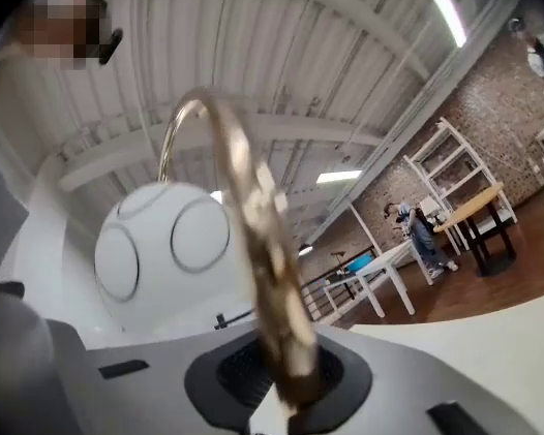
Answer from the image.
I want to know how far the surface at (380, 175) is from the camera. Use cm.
348.2 cm

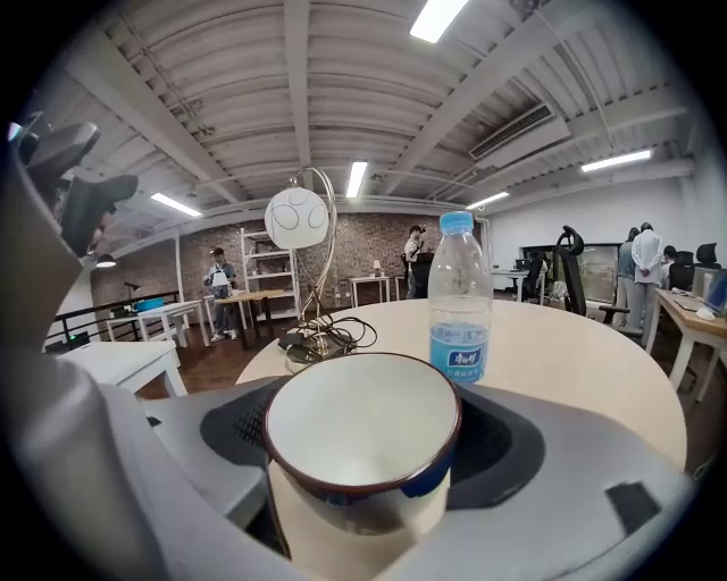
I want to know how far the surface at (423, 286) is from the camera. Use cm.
247.5 cm

